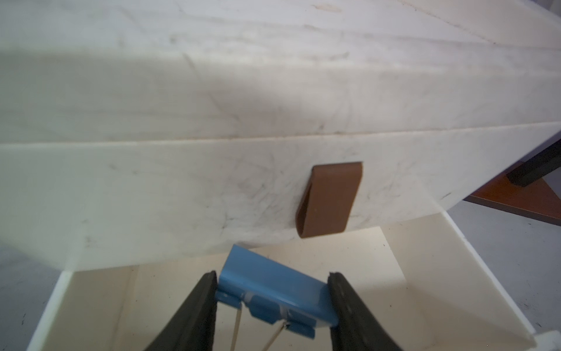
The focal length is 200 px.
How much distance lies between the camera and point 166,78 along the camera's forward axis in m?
0.04

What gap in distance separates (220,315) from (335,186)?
0.502 ft

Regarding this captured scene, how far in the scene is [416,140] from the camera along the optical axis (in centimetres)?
7.6

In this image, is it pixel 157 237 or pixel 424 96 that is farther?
pixel 157 237

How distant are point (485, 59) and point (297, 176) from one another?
0.07 metres

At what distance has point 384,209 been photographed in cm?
11.6

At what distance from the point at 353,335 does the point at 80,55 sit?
102mm

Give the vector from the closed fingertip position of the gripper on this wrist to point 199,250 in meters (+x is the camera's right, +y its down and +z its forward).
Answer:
(-0.041, -0.012, 0.009)

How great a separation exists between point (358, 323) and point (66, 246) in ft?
0.37

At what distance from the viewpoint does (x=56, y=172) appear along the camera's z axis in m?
0.05

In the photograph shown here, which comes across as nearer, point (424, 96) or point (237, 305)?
point (424, 96)

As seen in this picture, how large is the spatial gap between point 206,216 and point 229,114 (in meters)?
0.05

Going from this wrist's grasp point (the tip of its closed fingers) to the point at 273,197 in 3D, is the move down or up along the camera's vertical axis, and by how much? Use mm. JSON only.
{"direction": "up", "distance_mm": 41}

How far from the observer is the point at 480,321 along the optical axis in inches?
5.16

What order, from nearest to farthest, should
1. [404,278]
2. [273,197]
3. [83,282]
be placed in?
[273,197] → [83,282] → [404,278]

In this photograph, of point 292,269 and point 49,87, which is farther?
point 292,269

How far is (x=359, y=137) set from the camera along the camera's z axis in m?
0.07

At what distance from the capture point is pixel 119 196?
64mm

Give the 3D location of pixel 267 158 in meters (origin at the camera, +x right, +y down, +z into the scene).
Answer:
(-0.003, -0.005, 0.065)

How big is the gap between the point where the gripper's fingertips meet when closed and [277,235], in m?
0.02

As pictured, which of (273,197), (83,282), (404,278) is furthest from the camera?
(404,278)

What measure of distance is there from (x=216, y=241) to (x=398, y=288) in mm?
176

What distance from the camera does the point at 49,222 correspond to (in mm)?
66

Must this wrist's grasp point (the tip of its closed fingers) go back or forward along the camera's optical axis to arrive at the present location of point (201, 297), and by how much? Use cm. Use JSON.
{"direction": "back", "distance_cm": 1.9}

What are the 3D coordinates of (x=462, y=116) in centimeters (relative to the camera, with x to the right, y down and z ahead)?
(6.8, -1.9, 7.2)

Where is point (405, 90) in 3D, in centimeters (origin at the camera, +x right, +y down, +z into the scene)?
(3.8, -2.3, 5.9)

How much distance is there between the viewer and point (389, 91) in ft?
0.19
